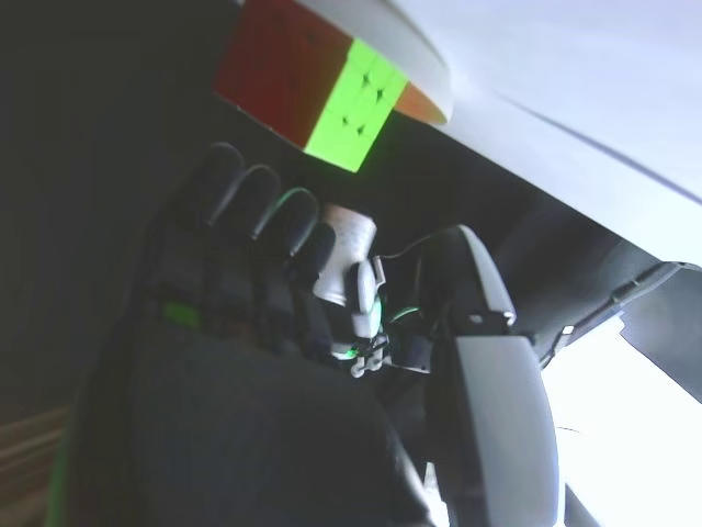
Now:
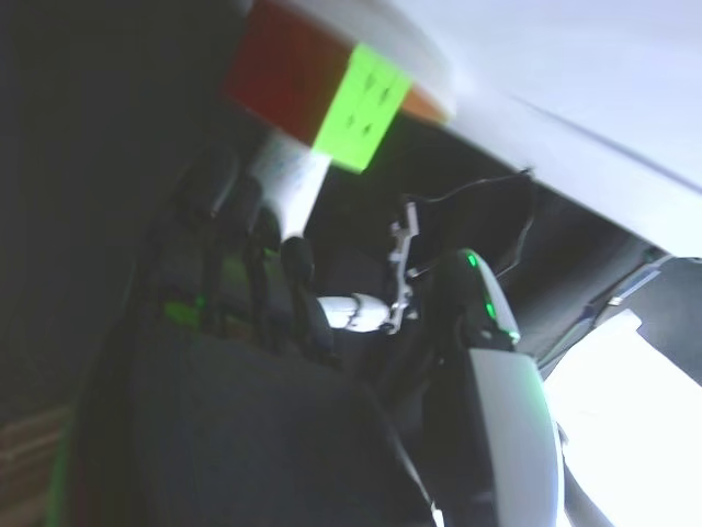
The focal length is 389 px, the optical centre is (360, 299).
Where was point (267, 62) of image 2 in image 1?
[260, 58]
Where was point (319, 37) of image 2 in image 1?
[315, 34]
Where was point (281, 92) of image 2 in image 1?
[274, 90]
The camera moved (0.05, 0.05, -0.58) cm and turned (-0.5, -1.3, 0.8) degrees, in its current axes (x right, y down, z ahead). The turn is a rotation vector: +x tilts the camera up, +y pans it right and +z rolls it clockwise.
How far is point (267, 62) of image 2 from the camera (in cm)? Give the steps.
Match in image 1: (260, 58)
Lens distortion: too large to triangulate
Depth ≈ 21.8 cm
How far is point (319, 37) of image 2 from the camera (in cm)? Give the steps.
Match in image 1: (315, 34)
Lens distortion: too large to triangulate
Depth ≈ 20.2 cm
